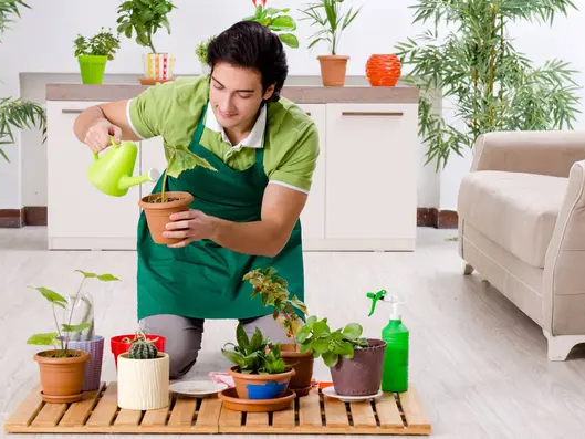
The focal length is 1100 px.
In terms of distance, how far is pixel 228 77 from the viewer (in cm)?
255

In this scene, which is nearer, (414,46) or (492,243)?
(492,243)

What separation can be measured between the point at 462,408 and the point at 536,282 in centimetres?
70

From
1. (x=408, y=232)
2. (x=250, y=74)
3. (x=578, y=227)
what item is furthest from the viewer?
(x=408, y=232)

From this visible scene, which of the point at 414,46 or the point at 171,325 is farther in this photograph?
the point at 414,46

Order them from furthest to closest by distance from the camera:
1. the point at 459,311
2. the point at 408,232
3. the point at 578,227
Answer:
the point at 408,232, the point at 459,311, the point at 578,227

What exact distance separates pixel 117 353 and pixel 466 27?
10.9ft

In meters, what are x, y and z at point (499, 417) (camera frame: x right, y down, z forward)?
(0.50, 0.48, 2.66)

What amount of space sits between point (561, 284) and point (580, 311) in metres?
0.10

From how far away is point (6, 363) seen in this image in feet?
10.2

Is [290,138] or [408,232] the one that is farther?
[408,232]

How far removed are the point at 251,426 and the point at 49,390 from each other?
0.51m

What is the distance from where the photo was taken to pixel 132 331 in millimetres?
3539

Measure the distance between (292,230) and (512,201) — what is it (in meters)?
0.95

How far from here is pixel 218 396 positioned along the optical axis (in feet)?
8.61

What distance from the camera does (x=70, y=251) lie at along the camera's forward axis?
5.25 meters

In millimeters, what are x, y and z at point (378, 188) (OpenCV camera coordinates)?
(417, -150, 5334)

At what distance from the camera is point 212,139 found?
2794mm

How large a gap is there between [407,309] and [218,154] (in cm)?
141

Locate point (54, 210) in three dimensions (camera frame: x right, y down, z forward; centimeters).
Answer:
(-113, -4, 525)

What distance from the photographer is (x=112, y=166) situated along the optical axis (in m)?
2.47

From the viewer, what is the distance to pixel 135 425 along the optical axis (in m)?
2.46

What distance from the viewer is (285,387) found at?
2605 millimetres
